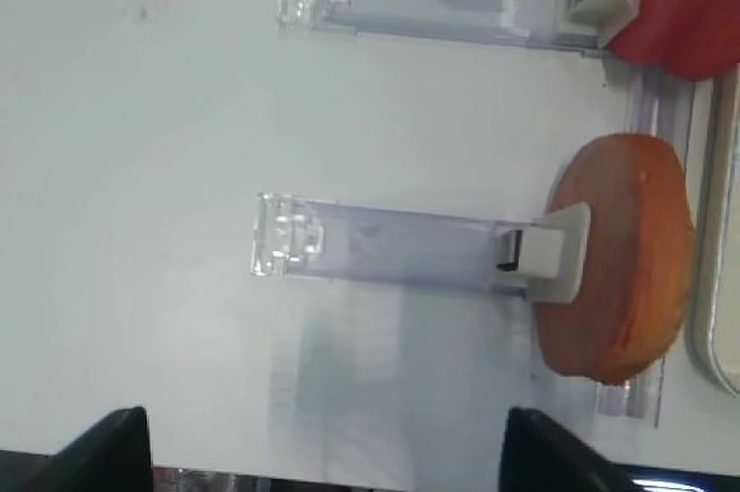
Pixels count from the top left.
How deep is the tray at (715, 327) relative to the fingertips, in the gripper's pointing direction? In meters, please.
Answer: Around 0.164 m.
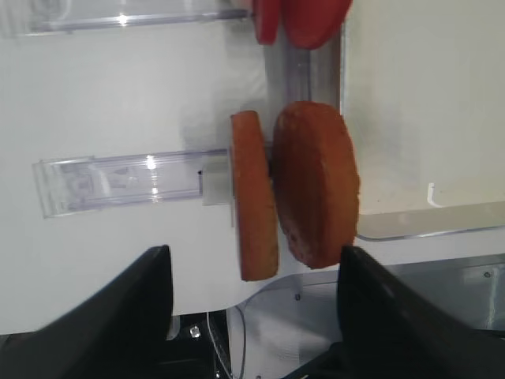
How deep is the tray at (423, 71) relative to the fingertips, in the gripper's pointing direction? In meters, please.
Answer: Around 0.163 m.
